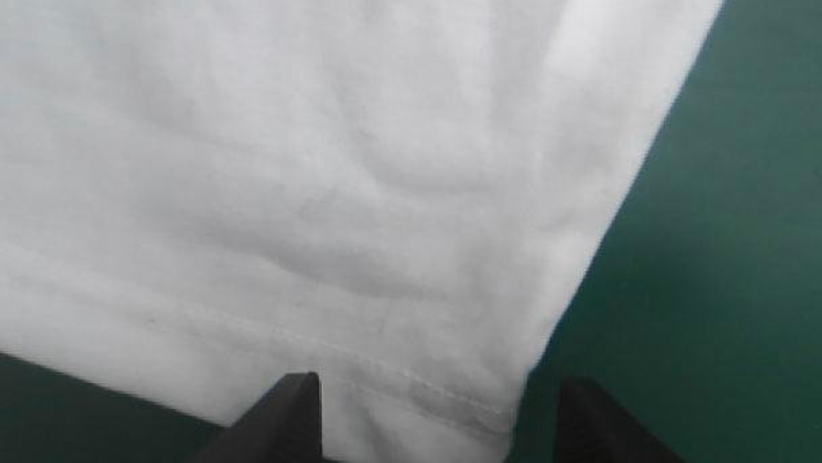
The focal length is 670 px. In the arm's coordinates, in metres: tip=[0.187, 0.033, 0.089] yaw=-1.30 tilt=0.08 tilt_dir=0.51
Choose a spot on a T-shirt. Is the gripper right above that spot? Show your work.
T-shirt: pixel (353, 169)
Where the gripper would land: (439, 387)
Error right in the picture ≈ -0.017 m
Error up in the picture ≈ 0.044 m
Picture right, in the arm's axes = (cos(yaw), sin(yaw)) = (cos(-1.30), sin(-1.30)) = (0.267, -0.964)
Picture up, in the arm's axes = (-sin(yaw), cos(yaw)) = (0.964, 0.267)
Move = error right × picture right + error up × picture up = -0.017 × (0.267, -0.964) + 0.044 × (0.964, 0.267) = (0.038, 0.028) m
New position = tip + move = (0.187, 0.033) + (0.038, 0.028) = (0.225, 0.061) m
Length of the move = √(0.038² + 0.028²) = 0.047 m
Lined up (within 0.02 m)? 0.047 ≥ 0.02, so no
